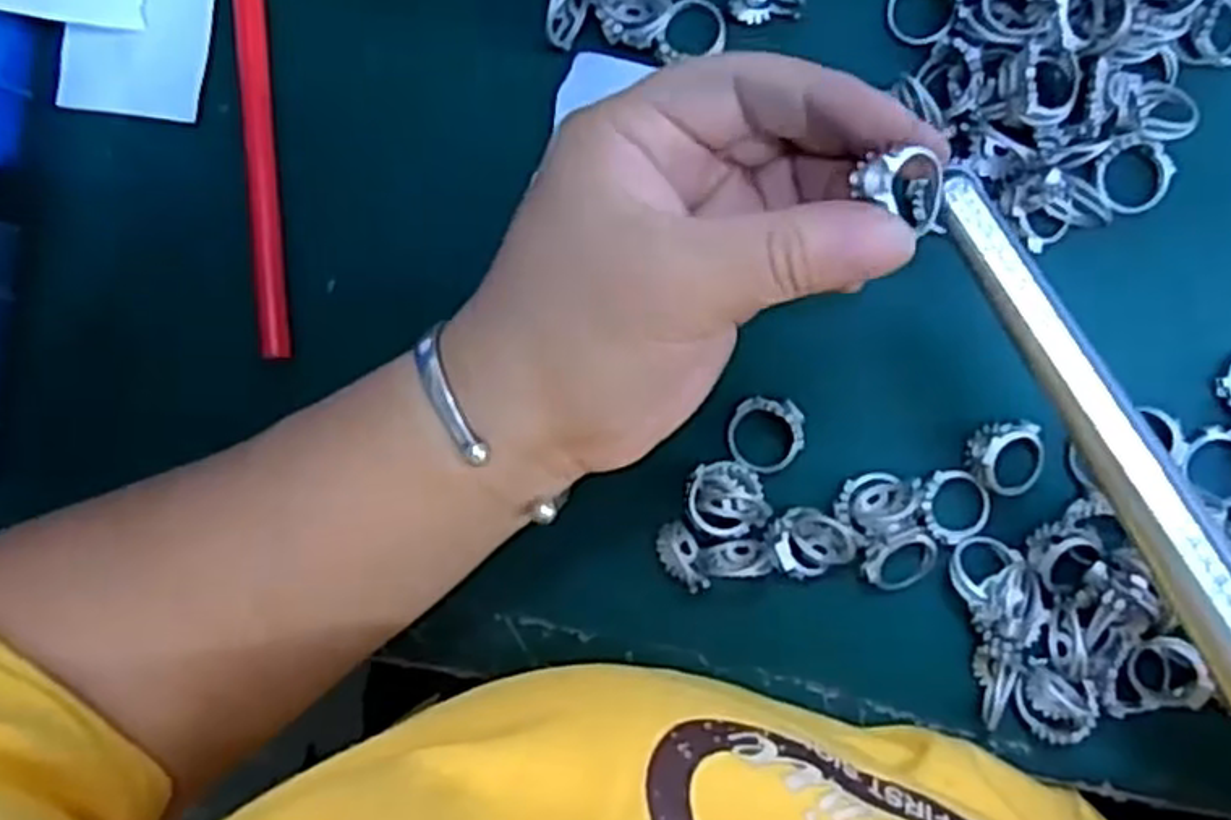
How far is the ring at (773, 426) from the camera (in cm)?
31.1
